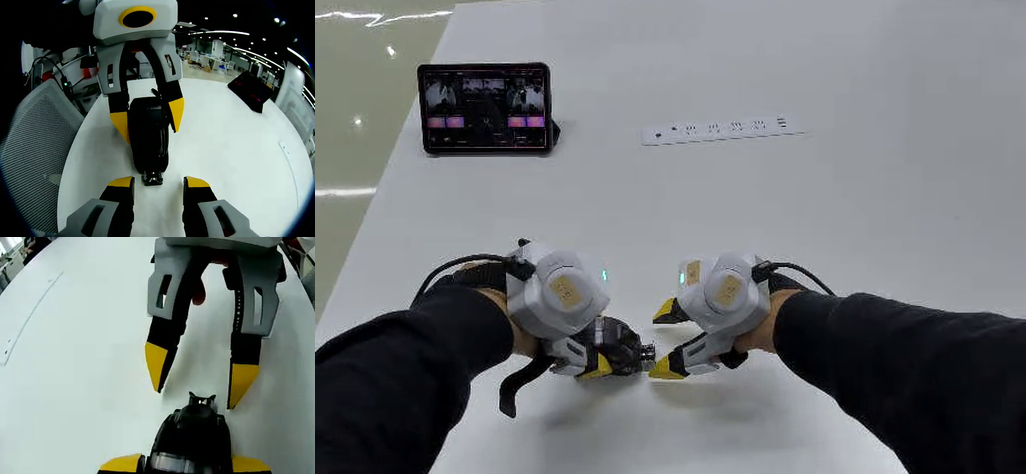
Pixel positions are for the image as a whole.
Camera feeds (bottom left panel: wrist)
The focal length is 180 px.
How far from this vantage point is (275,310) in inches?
4.05

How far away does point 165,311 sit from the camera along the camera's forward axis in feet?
0.456

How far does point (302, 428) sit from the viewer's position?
13.1cm

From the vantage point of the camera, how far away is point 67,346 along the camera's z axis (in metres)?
0.256

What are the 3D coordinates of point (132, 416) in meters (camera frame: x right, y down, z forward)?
(-0.028, 0.063, 0.180)

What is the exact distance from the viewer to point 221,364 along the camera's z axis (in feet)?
0.617

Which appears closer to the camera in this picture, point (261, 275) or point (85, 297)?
point (261, 275)

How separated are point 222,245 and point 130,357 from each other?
0.160 m

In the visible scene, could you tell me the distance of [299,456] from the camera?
0.118 metres

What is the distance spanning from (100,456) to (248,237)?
220 mm

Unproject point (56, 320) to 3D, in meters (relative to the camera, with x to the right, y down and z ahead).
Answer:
(-0.199, -0.070, 0.304)

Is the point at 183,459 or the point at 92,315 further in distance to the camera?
the point at 92,315

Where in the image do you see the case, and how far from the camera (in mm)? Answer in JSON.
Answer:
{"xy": [187, 460], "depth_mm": 73}

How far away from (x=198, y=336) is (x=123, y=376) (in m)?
0.102

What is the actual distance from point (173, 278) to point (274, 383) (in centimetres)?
15.2

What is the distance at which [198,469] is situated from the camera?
7.0cm

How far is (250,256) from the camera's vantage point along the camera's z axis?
96 millimetres

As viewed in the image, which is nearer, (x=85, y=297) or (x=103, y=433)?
(x=103, y=433)
